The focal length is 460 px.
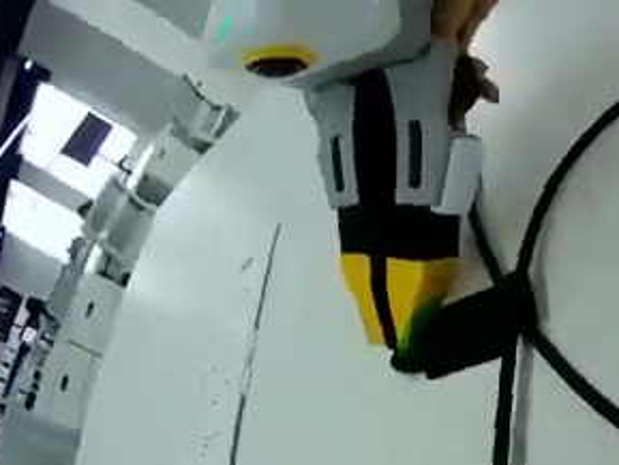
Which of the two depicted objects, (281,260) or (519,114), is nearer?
(519,114)

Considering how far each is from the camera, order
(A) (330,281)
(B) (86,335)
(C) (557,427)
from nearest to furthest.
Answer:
(C) (557,427) < (A) (330,281) < (B) (86,335)

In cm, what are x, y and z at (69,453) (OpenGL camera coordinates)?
(-48.9, -39.5, -72.0)

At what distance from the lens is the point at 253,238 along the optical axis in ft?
1.41

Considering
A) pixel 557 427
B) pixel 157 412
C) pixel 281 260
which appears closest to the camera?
pixel 557 427

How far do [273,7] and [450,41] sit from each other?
69mm

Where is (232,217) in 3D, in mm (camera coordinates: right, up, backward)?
(-89, 19, -524)

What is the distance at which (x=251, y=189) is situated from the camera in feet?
1.69

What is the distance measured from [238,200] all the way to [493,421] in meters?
0.43

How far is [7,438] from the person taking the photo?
0.67m

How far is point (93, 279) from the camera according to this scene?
2.19 m

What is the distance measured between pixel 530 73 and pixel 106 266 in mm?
2506

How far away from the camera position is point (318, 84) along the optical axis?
0.20 metres

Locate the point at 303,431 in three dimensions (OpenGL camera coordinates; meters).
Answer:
(-0.005, -0.107, -0.228)

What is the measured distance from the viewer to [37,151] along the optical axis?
202.49 inches

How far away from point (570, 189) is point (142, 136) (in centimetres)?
475.2

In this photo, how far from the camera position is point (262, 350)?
1.011ft

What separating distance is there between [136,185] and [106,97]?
1796 millimetres

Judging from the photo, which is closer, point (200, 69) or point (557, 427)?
point (557, 427)

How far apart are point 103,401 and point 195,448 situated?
1.408ft

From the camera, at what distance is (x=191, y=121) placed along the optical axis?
3.11 meters

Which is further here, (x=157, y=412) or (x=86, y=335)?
(x=86, y=335)

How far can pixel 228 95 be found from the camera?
405.6 cm
